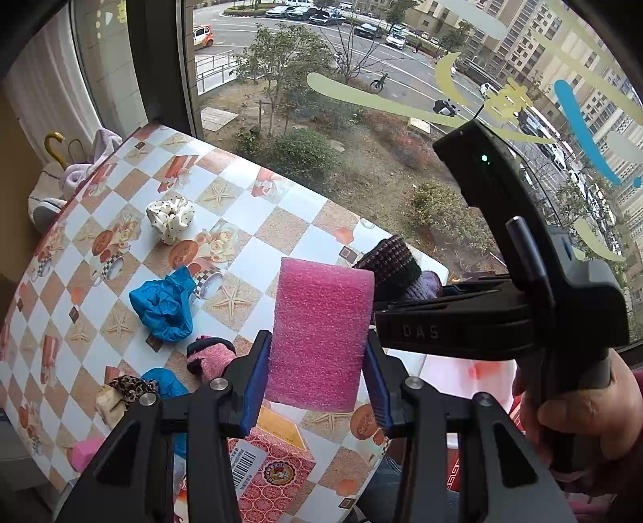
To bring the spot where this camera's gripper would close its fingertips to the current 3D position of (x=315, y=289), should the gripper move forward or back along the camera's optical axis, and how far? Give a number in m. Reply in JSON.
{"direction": "back", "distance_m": 0.024}

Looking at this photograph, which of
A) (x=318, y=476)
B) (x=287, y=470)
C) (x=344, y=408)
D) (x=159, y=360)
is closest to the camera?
(x=344, y=408)

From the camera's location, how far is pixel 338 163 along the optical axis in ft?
4.80

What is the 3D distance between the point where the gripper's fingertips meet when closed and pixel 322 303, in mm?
33

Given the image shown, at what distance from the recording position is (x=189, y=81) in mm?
395

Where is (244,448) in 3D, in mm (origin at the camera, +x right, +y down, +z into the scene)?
(-48, 119, 133)

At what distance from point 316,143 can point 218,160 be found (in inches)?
51.64

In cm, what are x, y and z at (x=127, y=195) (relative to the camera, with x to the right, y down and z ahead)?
(-35.1, -14.7, 34.5)

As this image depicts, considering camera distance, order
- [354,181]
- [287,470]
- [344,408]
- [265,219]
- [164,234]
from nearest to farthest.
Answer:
[344,408] < [287,470] < [164,234] < [265,219] < [354,181]

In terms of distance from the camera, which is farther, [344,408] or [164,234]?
[164,234]

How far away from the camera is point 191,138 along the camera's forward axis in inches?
16.51

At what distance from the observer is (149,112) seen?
1.314 feet

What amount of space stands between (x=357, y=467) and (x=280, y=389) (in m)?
0.26

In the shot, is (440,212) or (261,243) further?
(440,212)

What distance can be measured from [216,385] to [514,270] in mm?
117

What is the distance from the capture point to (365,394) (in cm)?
29.8

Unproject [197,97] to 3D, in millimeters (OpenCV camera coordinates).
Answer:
(-307, -458, 464)

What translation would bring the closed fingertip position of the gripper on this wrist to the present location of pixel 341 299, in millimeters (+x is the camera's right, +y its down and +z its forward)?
(12, -24, -23)

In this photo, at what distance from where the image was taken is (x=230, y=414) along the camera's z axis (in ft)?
0.21

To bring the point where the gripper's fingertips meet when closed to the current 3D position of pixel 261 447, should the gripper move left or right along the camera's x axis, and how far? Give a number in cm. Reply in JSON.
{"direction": "left", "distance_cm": 3.6}

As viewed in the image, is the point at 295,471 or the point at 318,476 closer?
the point at 295,471

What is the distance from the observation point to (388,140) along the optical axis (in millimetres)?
1673

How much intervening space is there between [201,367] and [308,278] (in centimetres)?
20.5

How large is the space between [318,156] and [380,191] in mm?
455

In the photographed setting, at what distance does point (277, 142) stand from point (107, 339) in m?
1.55

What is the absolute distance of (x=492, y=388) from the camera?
1.637ft

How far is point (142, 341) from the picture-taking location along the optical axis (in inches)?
10.74
